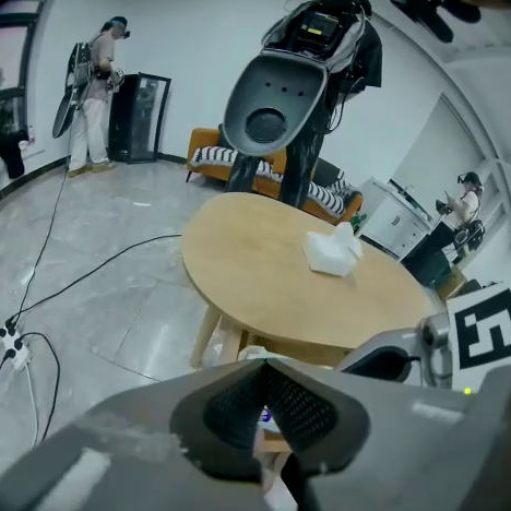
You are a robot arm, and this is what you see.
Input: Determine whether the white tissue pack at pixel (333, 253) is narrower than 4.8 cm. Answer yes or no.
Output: no
